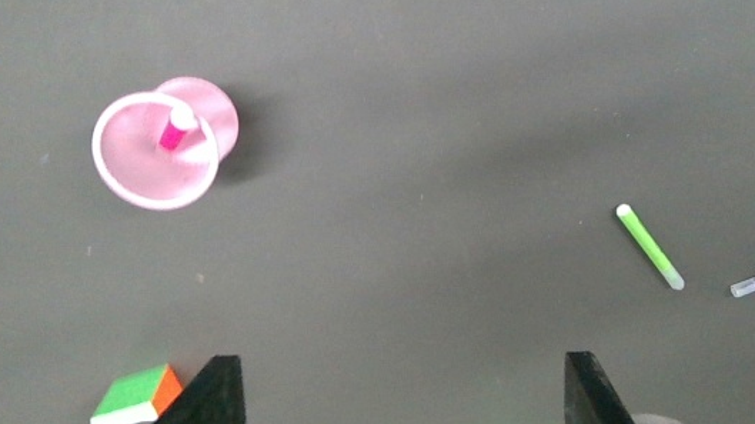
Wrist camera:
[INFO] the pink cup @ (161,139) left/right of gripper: left
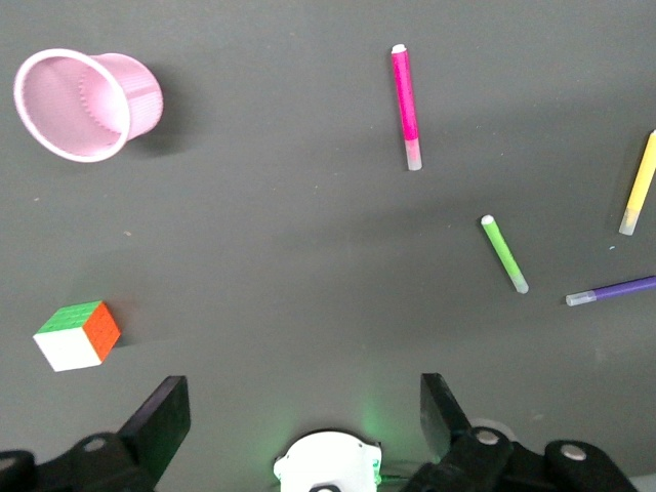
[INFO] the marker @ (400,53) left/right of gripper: right
